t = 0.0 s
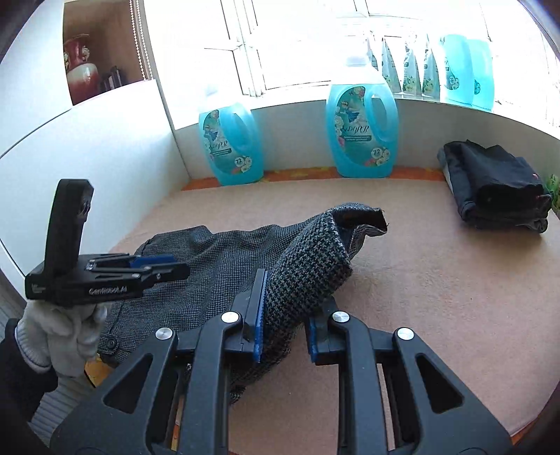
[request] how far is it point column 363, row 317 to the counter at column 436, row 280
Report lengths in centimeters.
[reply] 11.3 cm
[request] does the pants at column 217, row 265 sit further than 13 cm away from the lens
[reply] Yes
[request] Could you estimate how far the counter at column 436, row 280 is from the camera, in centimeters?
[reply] 21.3 cm
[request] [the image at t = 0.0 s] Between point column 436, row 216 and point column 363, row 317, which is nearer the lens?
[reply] Point column 363, row 317
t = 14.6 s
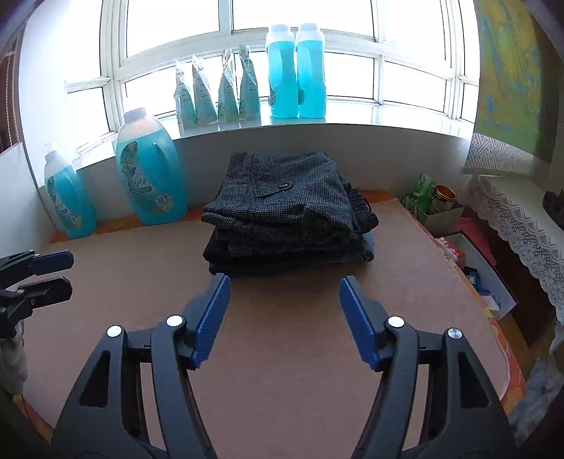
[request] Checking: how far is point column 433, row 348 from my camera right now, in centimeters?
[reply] 5.7 cm
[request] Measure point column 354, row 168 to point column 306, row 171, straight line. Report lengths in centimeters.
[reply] 23.4 cm
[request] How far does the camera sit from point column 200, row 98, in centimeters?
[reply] 51.0 cm
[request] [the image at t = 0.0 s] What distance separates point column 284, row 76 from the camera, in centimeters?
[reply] 108.0 cm
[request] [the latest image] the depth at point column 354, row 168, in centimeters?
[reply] 53.5 cm
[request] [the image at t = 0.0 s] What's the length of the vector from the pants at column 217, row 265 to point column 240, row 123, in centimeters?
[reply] 35.7 cm
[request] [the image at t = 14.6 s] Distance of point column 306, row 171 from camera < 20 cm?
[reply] No
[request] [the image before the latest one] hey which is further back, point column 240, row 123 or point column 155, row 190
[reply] Point column 155, row 190
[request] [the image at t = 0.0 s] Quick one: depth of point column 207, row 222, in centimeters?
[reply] 43.9 cm
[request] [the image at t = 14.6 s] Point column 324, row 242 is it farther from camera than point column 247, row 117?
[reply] No
